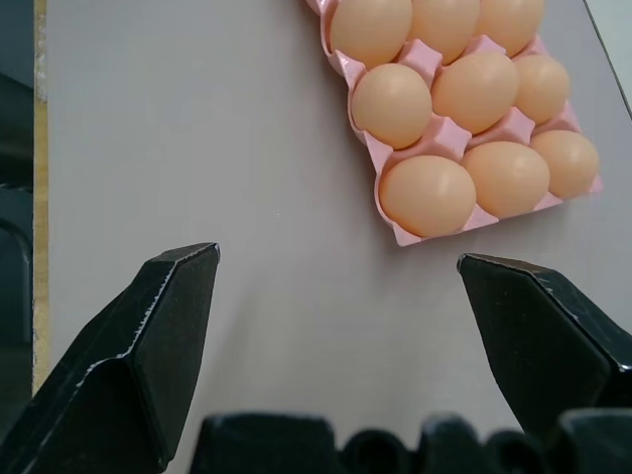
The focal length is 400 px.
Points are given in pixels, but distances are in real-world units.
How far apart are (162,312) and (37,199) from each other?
15.4 cm

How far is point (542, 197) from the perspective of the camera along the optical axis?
0.20m

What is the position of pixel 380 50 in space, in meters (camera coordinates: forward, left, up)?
(0.203, -0.033, 0.096)

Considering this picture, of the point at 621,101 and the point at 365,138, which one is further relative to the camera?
the point at 621,101

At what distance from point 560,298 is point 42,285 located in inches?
7.48

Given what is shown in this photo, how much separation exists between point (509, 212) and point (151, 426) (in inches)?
7.45

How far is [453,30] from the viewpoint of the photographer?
0.21m

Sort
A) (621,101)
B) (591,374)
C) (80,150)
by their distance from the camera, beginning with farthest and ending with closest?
1. (621,101)
2. (80,150)
3. (591,374)

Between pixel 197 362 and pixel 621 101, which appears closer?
pixel 197 362

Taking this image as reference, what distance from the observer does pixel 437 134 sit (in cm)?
19.9

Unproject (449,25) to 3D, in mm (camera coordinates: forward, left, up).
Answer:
(212, -72, 114)

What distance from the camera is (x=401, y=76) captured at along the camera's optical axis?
18.6 cm

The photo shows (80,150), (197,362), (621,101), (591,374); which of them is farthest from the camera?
(621,101)

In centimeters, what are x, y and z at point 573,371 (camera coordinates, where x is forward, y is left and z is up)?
(6.4, -4.2, -2.2)

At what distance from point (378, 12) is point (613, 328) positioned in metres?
0.19

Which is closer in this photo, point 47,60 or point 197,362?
point 197,362

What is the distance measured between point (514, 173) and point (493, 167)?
10 mm

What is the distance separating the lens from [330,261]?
0.20 meters

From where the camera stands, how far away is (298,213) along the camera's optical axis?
0.667 ft

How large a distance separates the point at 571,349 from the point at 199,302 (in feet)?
0.23

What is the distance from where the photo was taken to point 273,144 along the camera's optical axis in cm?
21.2

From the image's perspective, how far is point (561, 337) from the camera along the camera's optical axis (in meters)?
0.07

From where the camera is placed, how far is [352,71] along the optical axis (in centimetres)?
20.0
